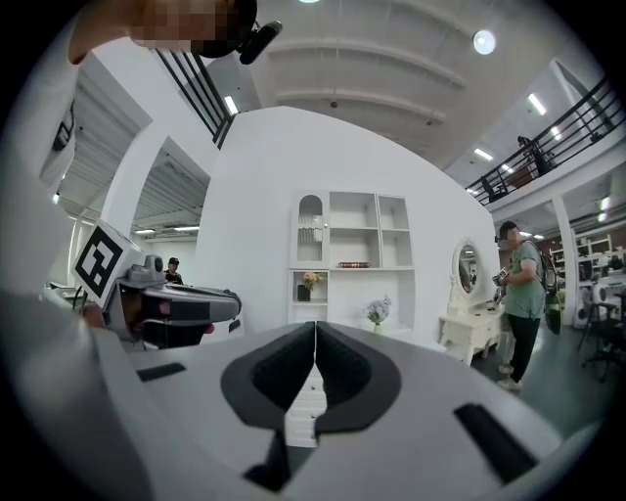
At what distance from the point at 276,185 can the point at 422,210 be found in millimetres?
1643

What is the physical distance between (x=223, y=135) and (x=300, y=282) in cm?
247.0

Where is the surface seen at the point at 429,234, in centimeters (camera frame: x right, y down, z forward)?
(125.6, -19.1, 139.3)

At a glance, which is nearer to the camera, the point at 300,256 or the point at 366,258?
the point at 300,256

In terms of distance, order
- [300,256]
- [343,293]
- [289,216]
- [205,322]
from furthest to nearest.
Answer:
[289,216]
[343,293]
[300,256]
[205,322]

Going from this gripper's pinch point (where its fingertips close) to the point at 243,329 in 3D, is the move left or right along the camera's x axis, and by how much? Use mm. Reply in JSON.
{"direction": "left", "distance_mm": 580}

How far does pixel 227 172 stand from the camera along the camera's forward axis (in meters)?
1.56

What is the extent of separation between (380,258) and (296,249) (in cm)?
65.1

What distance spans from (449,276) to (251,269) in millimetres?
2113

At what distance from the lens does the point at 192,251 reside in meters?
3.22

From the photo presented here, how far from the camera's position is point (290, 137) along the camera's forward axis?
1617mm

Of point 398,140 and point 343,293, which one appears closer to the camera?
point 343,293

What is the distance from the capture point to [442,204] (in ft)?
4.78

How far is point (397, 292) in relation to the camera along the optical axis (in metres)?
1.30

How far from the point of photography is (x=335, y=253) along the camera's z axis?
1364mm

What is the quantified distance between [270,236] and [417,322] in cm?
152.3

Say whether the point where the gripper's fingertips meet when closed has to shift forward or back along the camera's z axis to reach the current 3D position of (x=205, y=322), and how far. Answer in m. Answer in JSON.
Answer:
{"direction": "forward", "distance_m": 0.020}

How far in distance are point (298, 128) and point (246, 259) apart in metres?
1.80

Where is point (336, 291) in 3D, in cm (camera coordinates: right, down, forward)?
(19.4, 35.6, 130.8)

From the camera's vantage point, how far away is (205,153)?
141.0 centimetres

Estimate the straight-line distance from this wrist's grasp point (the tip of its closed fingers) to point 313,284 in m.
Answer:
1.04

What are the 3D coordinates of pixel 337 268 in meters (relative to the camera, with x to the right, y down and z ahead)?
(0.167, 0.126, 1.092)

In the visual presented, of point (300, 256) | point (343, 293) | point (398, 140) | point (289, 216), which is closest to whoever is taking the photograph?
point (300, 256)

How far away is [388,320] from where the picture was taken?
1237mm

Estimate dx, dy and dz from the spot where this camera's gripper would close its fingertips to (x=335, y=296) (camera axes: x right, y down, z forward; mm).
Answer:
(192, 346, 1194)

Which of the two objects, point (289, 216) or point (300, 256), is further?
point (289, 216)

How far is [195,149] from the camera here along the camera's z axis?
1.22 meters
